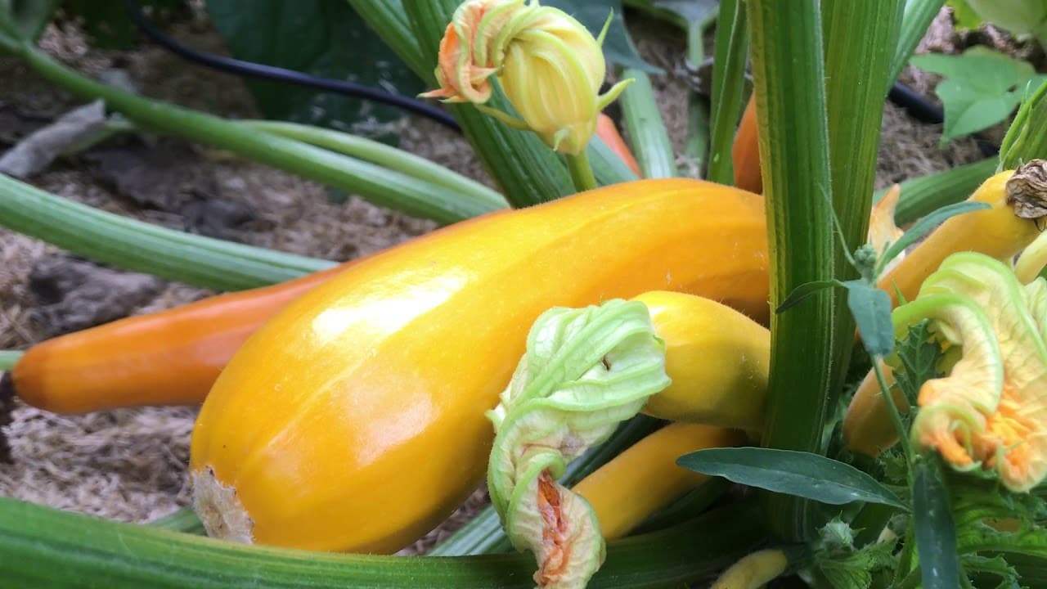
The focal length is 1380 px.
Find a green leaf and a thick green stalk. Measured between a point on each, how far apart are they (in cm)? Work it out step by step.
Green leaf: at (792, 474), depth ≈ 39.2 cm
Thick green stalk: at (266, 146), depth ≈ 71.8 cm
Difference in the image plane ≈ 24.6 cm
Depth difference = 71.8 - 39.2 = 32.6 cm
Total distance = sqrt(difference in the image plane^2 + depth difference^2) = sqrt(24.6^2 + 32.6^2) = 40.8 cm
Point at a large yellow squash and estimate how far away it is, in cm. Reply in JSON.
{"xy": [438, 360], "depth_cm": 45.1}
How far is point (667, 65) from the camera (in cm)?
86.8
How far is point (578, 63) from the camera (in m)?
0.48
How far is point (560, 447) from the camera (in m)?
0.42
